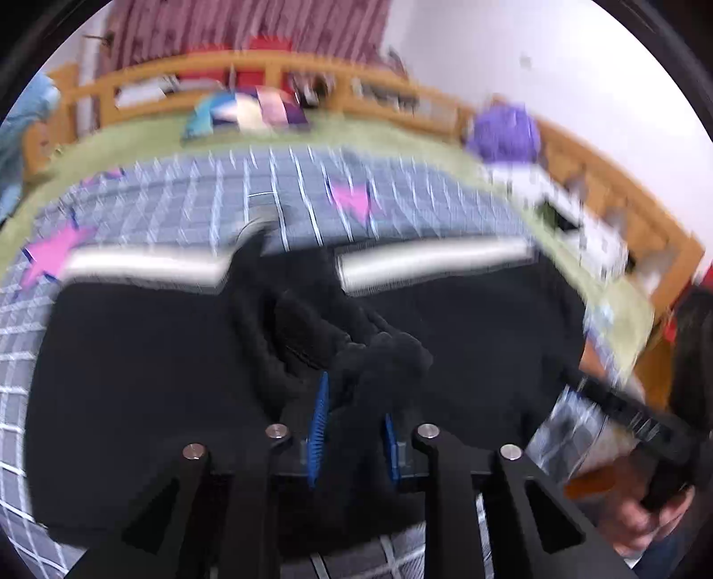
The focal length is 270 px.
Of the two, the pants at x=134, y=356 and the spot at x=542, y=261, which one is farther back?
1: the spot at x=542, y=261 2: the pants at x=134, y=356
1
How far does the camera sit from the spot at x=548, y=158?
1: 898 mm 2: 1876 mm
1
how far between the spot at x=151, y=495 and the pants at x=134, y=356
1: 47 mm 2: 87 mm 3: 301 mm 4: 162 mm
4
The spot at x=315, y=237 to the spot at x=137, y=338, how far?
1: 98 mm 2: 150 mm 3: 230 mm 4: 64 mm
3
